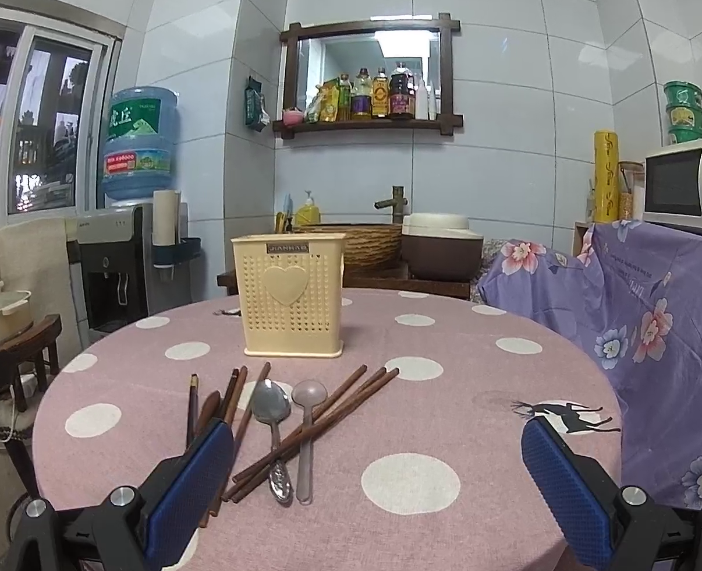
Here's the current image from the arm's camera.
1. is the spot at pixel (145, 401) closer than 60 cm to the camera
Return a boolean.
true
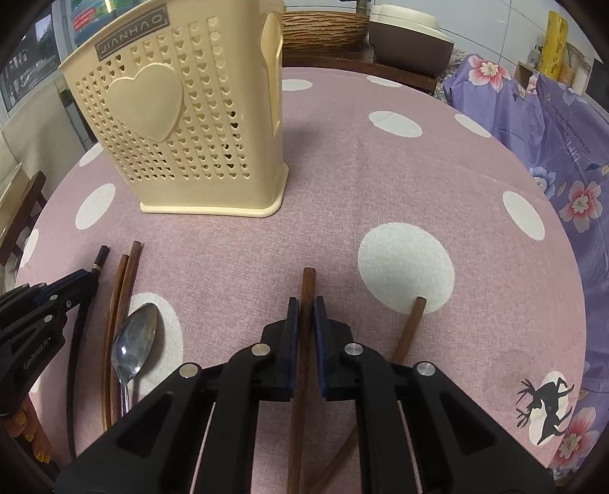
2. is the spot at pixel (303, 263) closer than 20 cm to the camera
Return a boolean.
true
